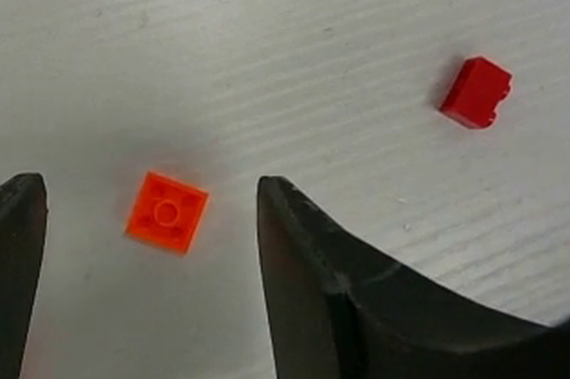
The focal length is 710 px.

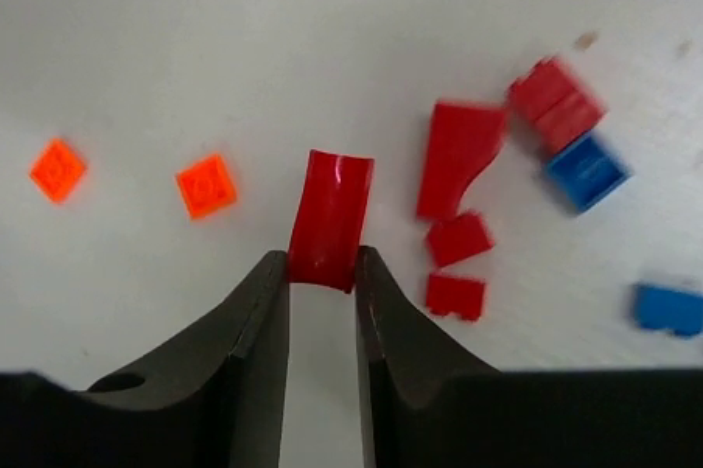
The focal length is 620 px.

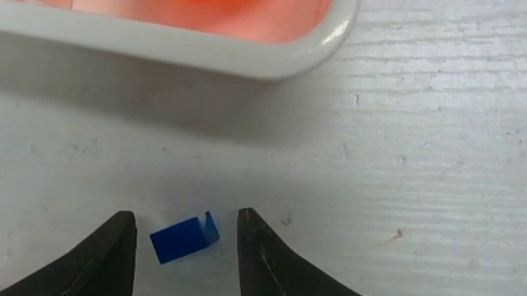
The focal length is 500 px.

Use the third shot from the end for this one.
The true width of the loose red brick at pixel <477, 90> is 0.012 metres.
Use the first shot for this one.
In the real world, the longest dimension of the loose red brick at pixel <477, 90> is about 0.017 metres.
